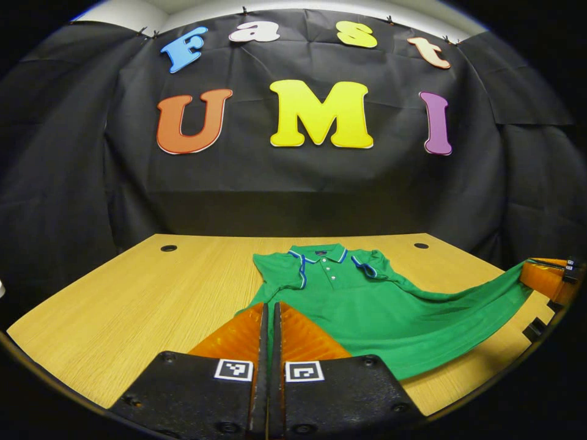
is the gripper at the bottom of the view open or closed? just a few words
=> it looks closed
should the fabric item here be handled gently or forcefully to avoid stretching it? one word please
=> gently
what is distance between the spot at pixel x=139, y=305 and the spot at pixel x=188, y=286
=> 4.4 in.
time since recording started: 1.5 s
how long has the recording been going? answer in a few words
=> 1.5 seconds
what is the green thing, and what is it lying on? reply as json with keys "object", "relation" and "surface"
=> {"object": "green polo shirt", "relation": "on", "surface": "wooden table"}
